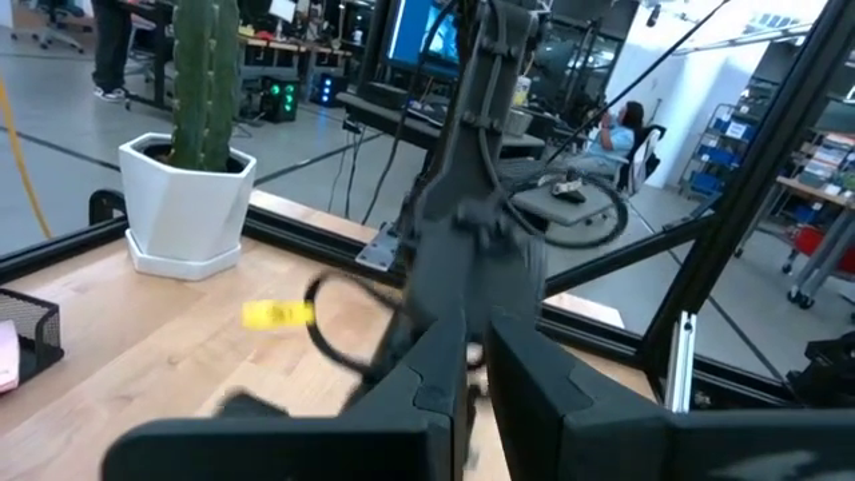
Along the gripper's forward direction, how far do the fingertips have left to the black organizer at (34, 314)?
21.4 cm
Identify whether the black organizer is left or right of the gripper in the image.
Left
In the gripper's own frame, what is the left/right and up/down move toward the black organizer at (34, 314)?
33.8 cm to the left; 11.9 cm down
